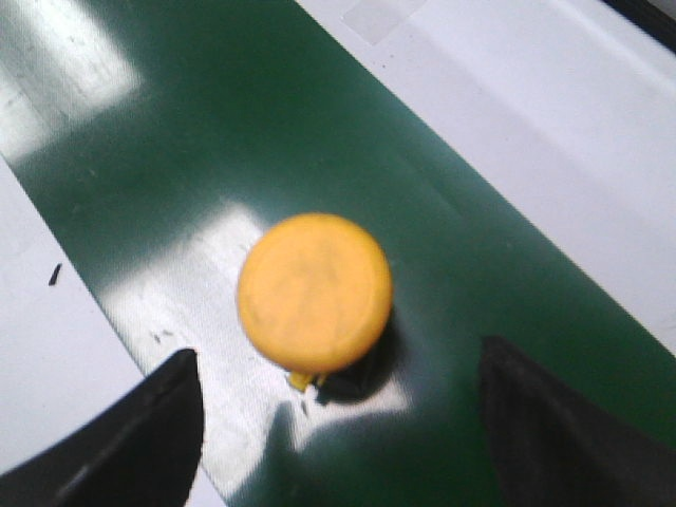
**Question:** What translation, sideways and vertical only, points the jaws at the yellow button?
A) 7 millimeters left and 21 millimeters down
B) 7 millimeters left and 21 millimeters up
**Answer:** B

**Question:** How much farther forward along the gripper's axis is the yellow button than the fingertips, in millimetres?
**Answer:** 10 millimeters

